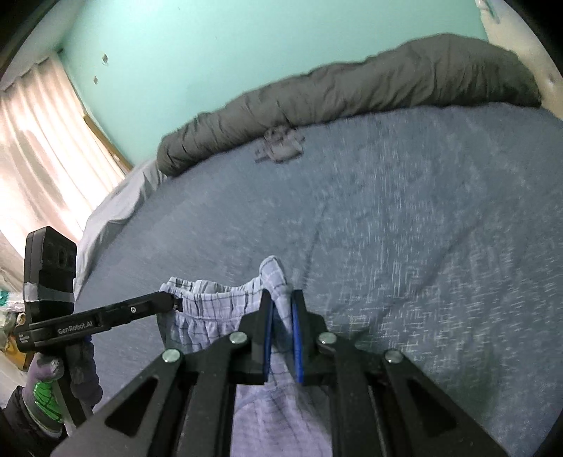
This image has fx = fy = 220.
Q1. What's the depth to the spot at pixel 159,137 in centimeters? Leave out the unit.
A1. 126.6

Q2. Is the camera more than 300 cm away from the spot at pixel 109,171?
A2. No

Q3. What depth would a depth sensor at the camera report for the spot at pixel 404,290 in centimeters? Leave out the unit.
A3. 21.1

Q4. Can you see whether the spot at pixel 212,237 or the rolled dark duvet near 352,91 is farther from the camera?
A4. rolled dark duvet near 352,91

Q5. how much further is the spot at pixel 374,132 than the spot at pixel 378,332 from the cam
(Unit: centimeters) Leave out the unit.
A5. 28.4

